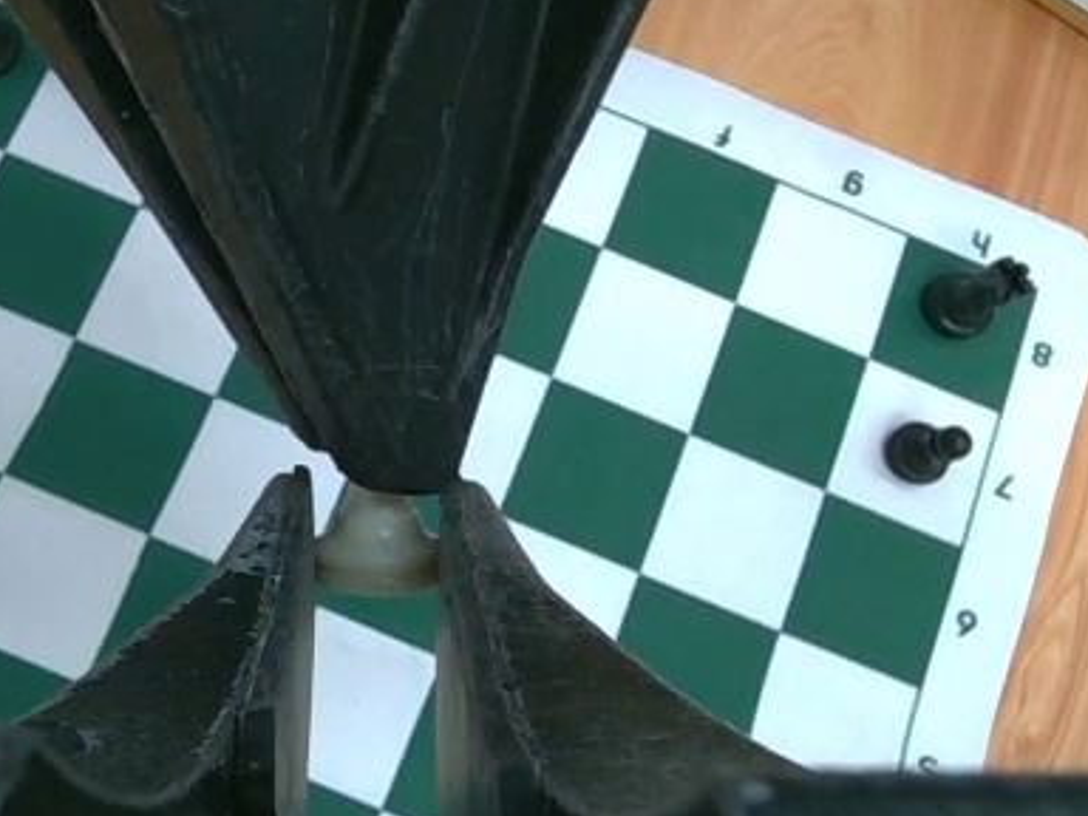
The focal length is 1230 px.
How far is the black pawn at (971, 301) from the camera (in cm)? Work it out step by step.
Real size ~ 2.8 cm
Opposite edges: (923, 316), (1032, 284)
Size in pixels = sqrt((1032 - 923)**2 + (316 - 284)**2) = 114 px
Depth = focal length * real size / size in pixels = 1230 * 2.8 / 114 = 30.2 cm
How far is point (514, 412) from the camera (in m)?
0.303
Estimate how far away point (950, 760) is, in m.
0.292
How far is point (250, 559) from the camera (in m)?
0.113
